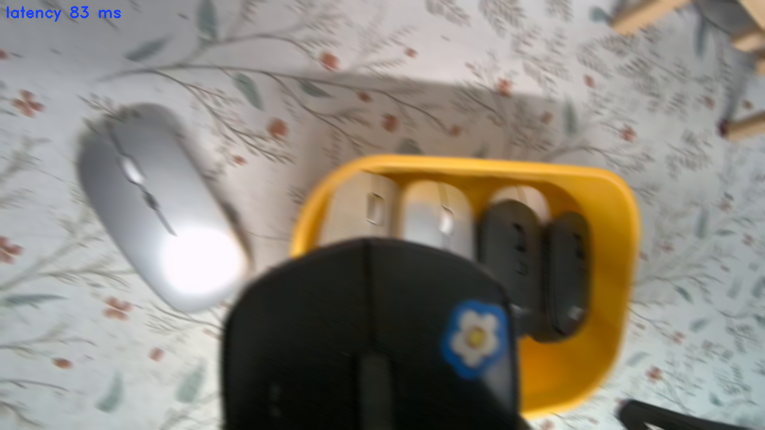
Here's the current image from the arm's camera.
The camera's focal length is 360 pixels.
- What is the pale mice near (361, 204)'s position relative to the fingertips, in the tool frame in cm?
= 0.5 to the left, 0.0 up, 13.6 forward
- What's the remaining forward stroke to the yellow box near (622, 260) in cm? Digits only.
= 15.6
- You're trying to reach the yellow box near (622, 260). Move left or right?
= right
